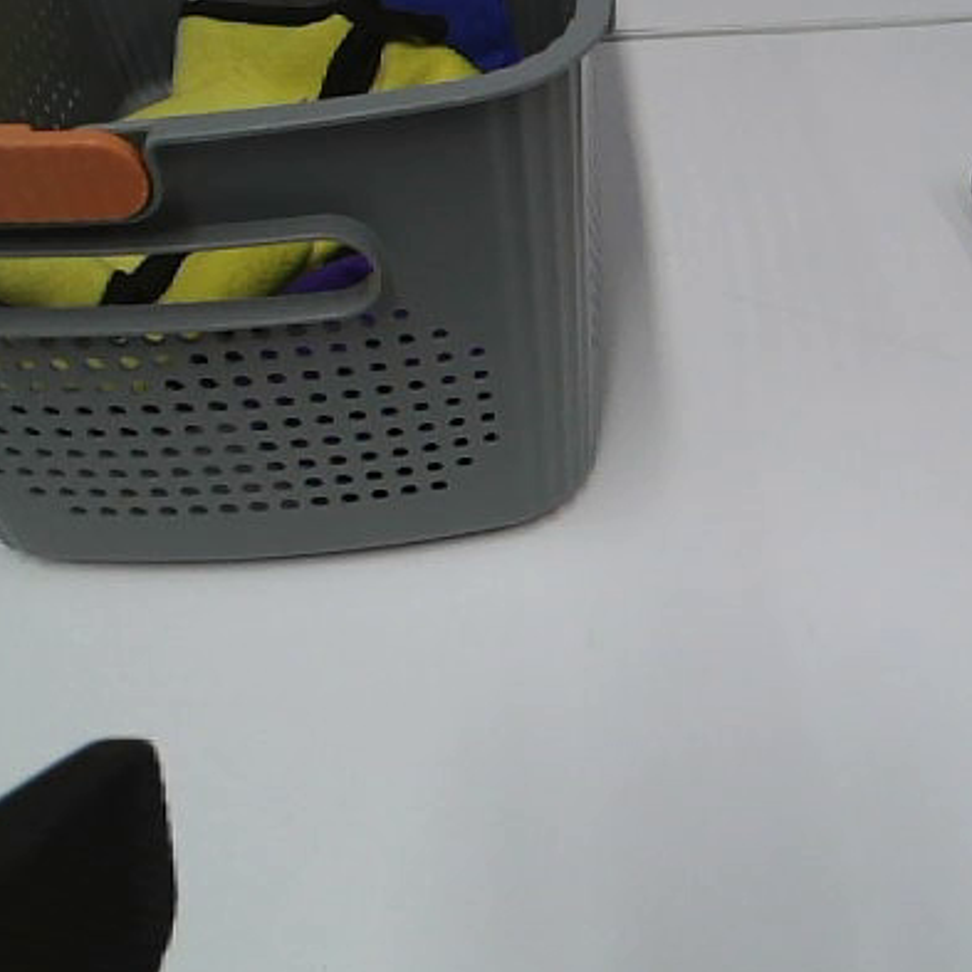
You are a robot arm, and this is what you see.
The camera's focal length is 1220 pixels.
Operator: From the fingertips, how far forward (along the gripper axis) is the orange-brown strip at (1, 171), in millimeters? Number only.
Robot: 196
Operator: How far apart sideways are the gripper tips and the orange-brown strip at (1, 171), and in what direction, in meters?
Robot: left: 0.146
